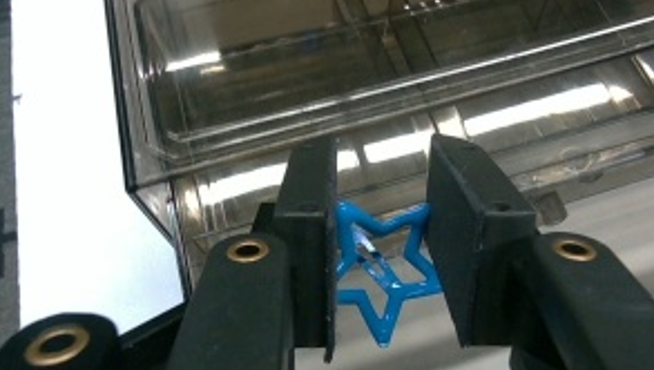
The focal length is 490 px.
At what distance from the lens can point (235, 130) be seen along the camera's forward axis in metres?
0.111

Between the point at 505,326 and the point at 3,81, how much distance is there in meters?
1.426

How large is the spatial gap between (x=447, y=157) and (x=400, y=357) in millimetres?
113

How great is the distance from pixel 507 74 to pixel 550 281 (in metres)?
0.062

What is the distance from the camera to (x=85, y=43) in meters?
0.278

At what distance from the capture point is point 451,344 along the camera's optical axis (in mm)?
187

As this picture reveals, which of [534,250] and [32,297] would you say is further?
[32,297]

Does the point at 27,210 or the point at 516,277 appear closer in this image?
the point at 516,277

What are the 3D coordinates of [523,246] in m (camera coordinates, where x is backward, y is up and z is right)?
(-0.079, -0.010, 0.033)

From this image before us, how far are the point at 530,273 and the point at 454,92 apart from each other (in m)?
0.052

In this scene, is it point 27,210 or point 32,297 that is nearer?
point 32,297

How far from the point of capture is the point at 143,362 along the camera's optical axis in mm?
71

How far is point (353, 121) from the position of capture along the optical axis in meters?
0.111

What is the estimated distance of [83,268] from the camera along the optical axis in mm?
214

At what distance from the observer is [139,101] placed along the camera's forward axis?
116mm

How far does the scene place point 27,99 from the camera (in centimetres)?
26.1

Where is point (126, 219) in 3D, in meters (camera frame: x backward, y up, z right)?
(-0.223, -0.016, -0.091)

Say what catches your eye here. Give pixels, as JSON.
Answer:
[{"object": "small blue star-shaped clip", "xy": [382, 273]}]
